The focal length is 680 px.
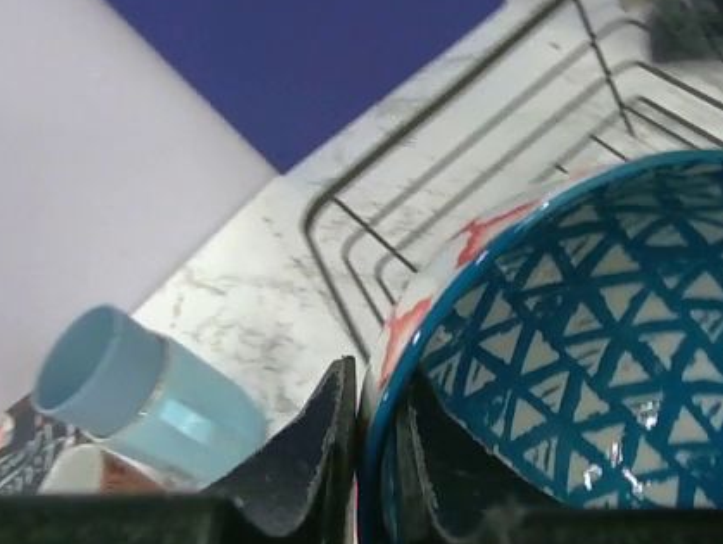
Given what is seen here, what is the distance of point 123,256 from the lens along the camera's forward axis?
71.0 cm

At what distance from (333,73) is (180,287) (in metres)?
0.270

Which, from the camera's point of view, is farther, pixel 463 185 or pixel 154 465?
pixel 463 185

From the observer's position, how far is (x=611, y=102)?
499 mm

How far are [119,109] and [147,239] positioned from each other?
0.138 m

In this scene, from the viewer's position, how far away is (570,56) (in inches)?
21.98

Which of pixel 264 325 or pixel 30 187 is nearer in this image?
pixel 264 325

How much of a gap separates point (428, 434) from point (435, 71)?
61.2cm

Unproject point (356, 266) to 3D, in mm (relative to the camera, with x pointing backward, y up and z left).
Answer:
(-564, 4, 4)

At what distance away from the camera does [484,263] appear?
11.0 centimetres

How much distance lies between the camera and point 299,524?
6.4 centimetres

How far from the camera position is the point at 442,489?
0.255 feet

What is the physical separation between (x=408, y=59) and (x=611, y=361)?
54.6 cm

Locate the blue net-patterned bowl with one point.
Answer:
[653, 341]

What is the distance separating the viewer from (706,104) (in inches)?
17.50

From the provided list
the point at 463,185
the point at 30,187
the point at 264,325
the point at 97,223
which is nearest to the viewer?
the point at 463,185

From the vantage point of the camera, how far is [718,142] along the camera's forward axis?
0.420m

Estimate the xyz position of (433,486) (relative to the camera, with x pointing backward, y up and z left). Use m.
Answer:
(-0.080, -0.025, -0.009)
